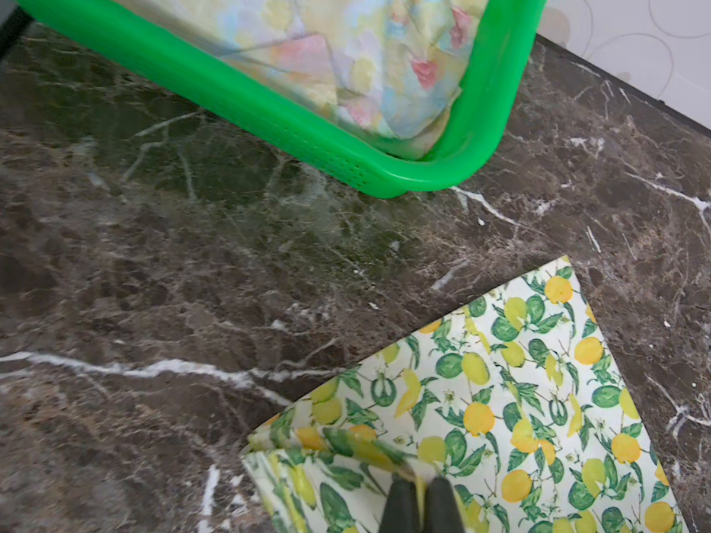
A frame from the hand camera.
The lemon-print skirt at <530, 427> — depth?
It's about 29.1 cm away.

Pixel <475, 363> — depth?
It's about 30.0 cm away.

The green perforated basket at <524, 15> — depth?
It's about 28.0 cm away.

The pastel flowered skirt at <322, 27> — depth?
It's about 31.3 cm away.

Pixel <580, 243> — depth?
It's about 35.0 cm away.

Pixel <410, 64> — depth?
It's about 34.5 cm away.

